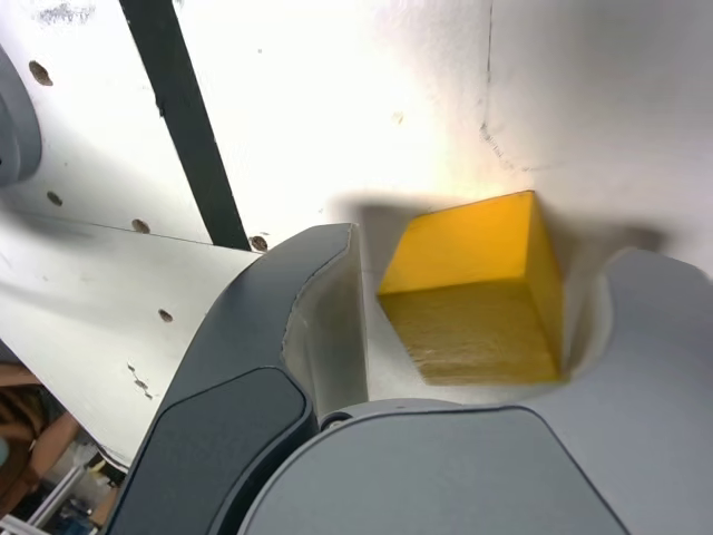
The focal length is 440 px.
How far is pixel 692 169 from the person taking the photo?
0.11 meters

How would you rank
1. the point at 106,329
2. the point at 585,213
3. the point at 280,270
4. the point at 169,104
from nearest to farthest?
the point at 280,270
the point at 585,213
the point at 169,104
the point at 106,329

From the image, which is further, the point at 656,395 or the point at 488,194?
the point at 488,194

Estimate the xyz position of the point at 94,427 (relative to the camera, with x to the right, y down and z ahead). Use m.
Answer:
(-0.282, 0.173, 0.468)

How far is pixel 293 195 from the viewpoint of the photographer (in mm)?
160

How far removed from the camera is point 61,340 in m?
0.33

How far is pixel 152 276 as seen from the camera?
22.9 centimetres

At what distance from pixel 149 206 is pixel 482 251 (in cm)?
14.9

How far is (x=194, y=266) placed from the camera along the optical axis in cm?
21.0

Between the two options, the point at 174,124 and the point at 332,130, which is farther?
the point at 174,124

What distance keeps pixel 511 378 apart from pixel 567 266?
4.3cm

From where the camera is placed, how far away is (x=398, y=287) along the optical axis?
117 mm

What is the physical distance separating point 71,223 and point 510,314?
22.1cm

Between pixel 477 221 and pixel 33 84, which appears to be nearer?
pixel 477 221

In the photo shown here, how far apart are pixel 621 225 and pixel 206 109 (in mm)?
136

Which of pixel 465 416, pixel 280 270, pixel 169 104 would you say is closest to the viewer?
pixel 465 416

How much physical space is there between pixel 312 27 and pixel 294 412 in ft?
0.34

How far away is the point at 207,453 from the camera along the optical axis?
0.06 m

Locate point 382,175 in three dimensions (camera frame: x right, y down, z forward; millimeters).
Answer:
(10, -30, 141)

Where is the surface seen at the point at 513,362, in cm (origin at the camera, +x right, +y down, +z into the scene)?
(4.4, 2.6, 11.9)

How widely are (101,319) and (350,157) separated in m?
0.23

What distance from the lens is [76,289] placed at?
269mm

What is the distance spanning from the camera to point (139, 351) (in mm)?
296
